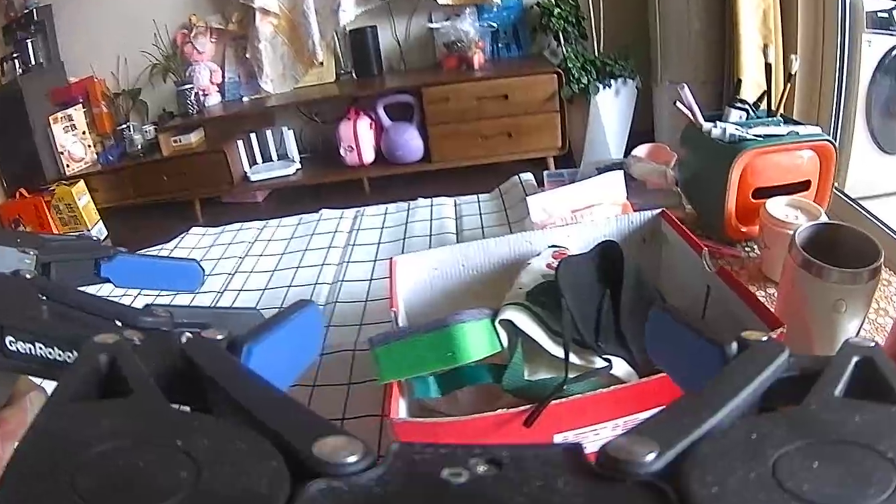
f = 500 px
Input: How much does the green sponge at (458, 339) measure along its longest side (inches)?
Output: Roughly 2.9 in.
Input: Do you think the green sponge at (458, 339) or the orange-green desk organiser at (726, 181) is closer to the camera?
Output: It looks like the green sponge is nearer.
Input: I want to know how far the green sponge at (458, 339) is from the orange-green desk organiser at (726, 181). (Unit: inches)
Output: It's about 15.4 in.
